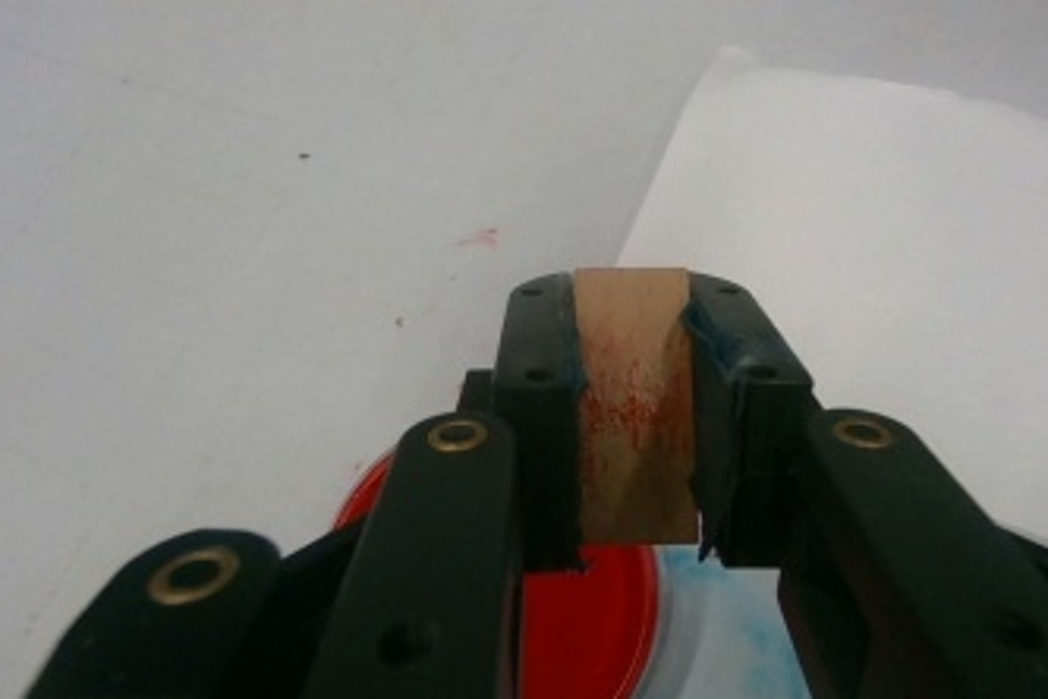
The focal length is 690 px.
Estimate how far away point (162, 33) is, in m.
0.236
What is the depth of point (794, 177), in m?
0.179
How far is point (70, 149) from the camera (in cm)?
22.6
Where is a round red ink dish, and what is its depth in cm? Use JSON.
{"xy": [590, 612], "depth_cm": 14.4}
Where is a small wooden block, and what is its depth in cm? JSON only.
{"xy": [637, 414], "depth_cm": 10.3}
